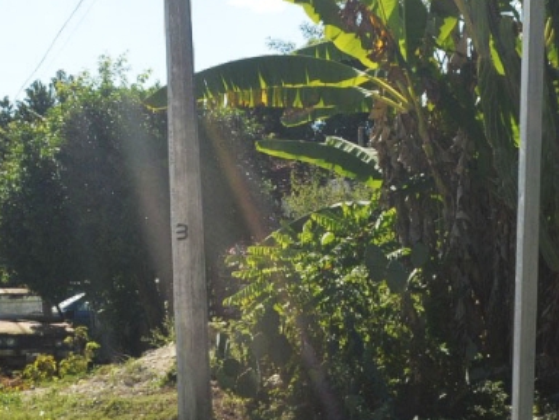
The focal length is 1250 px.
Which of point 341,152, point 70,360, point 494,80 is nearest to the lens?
point 494,80

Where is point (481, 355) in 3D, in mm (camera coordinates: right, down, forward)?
(2276, 1626, 14117)

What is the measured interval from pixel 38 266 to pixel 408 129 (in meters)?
13.4

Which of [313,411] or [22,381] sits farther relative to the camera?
[22,381]

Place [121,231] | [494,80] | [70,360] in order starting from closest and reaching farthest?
[494,80] < [70,360] < [121,231]

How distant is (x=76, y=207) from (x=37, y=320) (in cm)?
306

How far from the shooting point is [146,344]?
950 inches

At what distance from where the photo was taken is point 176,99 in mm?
13880

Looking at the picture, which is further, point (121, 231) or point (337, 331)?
point (121, 231)

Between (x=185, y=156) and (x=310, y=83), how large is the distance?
76.5 inches

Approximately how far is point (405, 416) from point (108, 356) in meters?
11.5

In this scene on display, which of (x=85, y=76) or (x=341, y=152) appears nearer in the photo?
(x=341, y=152)

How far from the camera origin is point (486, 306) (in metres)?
14.3

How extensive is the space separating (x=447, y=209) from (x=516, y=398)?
34.3 feet

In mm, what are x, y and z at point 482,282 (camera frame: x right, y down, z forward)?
(2334, 823, 14325)

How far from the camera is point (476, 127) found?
13.6 meters

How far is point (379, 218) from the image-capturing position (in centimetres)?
1531

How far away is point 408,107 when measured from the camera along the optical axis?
14408 millimetres

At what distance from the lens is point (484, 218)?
1422 cm

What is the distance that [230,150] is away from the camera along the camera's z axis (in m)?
24.6

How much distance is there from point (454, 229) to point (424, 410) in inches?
81.7

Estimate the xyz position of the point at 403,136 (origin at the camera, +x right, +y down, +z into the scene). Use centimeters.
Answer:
(146, -86, 1452)

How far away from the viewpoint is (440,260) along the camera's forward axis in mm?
14246
